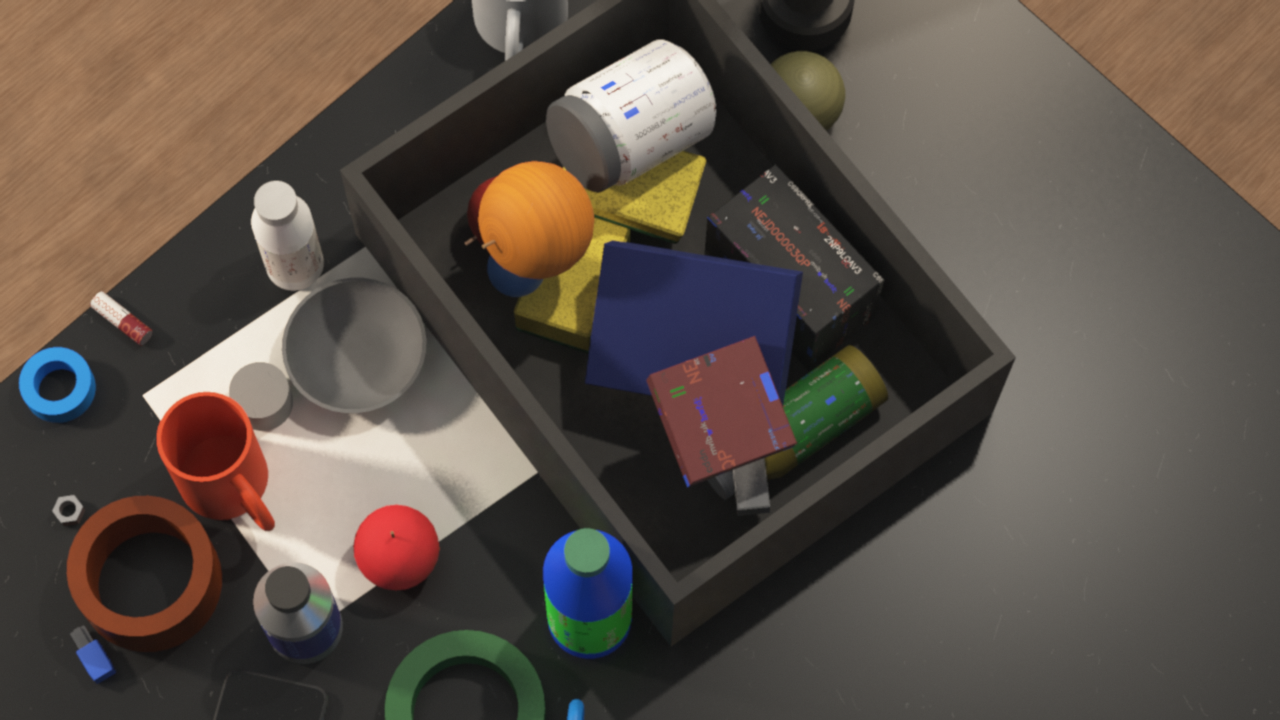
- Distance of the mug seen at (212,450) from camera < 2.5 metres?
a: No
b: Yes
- b
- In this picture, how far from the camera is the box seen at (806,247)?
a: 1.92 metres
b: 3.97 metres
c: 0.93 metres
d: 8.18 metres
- a
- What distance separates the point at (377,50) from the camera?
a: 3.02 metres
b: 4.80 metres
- a
